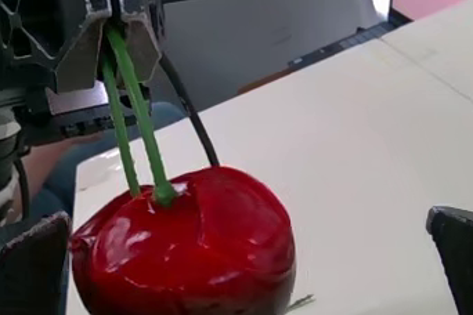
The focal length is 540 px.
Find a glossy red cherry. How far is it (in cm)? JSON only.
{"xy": [181, 263], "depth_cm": 8.2}
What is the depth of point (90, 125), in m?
0.15
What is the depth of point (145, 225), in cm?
9.1
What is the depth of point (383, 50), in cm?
61.1
